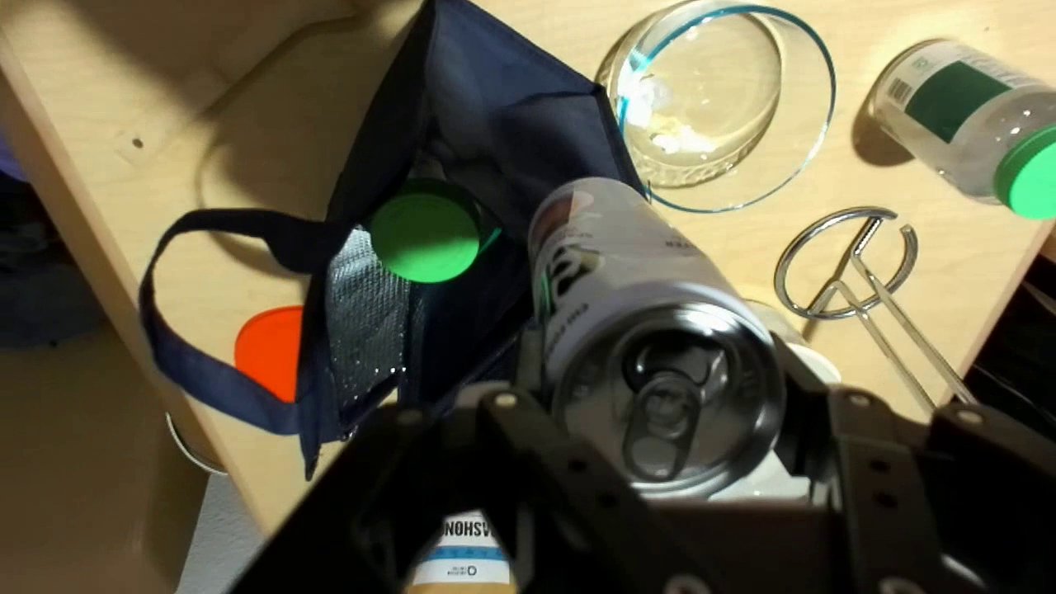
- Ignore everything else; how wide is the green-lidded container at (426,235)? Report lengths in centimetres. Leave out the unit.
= 6.2
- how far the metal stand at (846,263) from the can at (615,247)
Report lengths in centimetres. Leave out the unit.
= 52.6
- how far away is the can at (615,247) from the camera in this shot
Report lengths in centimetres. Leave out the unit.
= 17.2
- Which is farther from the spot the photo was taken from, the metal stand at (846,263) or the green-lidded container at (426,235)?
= metal stand
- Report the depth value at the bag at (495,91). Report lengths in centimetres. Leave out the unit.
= 39.7
